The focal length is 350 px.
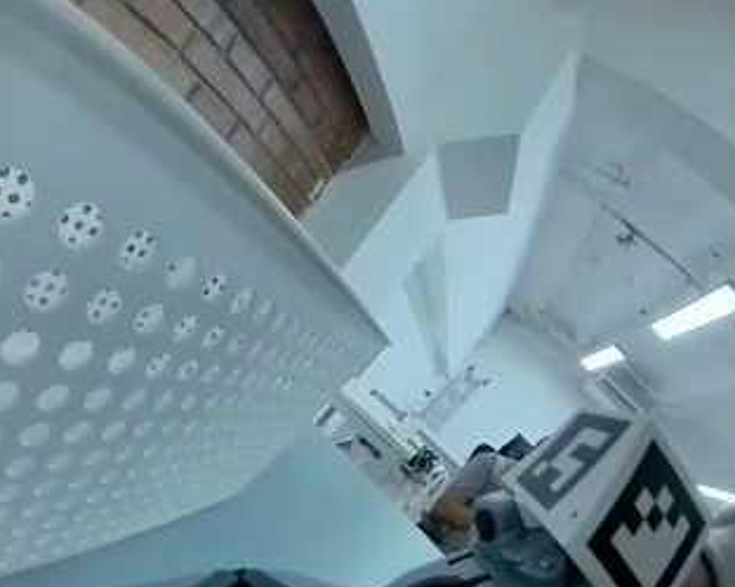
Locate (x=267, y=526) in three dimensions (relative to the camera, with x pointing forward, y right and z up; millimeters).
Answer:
(294, -88, -231)

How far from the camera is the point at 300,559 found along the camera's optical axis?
0.285 metres

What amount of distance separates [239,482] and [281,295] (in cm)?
22.2

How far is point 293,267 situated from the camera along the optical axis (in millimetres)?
128

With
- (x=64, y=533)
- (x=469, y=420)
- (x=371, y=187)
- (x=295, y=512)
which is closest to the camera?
(x=64, y=533)

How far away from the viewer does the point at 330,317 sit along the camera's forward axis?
0.181 m

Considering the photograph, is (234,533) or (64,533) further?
(234,533)

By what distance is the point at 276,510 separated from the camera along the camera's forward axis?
334 mm

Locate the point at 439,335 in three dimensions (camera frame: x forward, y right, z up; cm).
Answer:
(345.1, 66.9, -37.6)

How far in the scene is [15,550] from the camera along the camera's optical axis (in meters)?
0.074

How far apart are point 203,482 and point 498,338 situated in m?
6.937

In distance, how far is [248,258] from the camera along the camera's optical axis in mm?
104

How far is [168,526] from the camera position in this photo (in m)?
0.195

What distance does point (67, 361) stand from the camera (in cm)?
6.6

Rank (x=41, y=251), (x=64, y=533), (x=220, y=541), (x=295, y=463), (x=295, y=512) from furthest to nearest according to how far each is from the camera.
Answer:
(x=295, y=463)
(x=295, y=512)
(x=220, y=541)
(x=64, y=533)
(x=41, y=251)

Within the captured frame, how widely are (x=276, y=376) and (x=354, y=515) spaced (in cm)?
41.8

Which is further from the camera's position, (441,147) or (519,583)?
(441,147)

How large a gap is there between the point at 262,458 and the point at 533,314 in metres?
6.413

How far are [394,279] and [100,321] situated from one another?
47.04 inches

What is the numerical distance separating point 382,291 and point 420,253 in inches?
8.07

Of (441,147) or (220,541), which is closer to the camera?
(220,541)

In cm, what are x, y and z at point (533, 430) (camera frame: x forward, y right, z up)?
(603.8, 298.7, -216.3)

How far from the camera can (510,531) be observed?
0.157m
